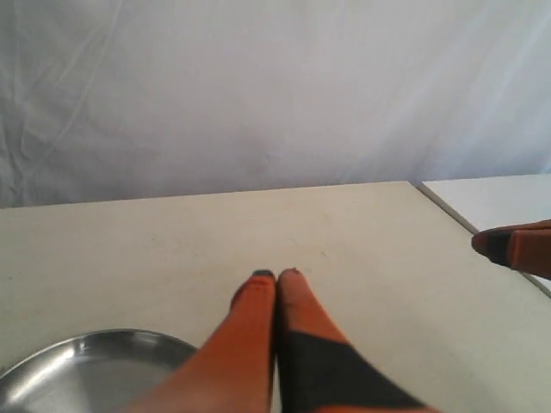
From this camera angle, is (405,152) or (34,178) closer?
(34,178)

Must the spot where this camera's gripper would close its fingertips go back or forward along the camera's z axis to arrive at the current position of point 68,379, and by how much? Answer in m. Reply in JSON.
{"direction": "forward", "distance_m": 0.299}

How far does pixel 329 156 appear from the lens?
1.081m

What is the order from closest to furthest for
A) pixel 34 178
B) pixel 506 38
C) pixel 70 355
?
pixel 70 355 < pixel 34 178 < pixel 506 38

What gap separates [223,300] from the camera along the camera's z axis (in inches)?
22.79

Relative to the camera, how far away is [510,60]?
3.957 ft

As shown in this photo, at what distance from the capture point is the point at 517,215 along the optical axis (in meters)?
1.202

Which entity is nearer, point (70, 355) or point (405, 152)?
point (70, 355)

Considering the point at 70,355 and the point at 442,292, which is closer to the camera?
the point at 70,355

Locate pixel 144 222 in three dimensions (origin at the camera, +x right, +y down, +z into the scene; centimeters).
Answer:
(-20.0, 5.4, 65.9)

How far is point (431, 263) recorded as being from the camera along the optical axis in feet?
2.753

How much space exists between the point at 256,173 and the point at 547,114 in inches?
45.67

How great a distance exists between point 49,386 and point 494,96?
132.2cm

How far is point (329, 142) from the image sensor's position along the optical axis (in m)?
1.049

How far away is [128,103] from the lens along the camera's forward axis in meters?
0.730

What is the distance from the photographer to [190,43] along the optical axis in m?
0.721

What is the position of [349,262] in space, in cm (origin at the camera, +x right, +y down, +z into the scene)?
(13.5, 13.4, 75.1)

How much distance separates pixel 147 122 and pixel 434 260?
0.614 meters

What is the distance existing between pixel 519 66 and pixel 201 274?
1139mm

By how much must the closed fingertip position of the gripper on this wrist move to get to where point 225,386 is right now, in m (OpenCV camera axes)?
(-0.009, -0.002, -0.055)

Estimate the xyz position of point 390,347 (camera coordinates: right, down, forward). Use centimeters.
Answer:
(16.6, 22.7, 60.7)

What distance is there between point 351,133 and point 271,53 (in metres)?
0.349

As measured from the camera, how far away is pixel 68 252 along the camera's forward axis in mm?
560

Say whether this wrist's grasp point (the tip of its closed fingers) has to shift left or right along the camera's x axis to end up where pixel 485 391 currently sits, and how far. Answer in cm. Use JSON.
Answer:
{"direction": "right", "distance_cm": 29.2}

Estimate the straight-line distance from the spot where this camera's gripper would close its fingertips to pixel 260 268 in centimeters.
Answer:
55.0

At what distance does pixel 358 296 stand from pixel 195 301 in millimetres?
268

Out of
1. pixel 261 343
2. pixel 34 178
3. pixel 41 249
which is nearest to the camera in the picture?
pixel 261 343
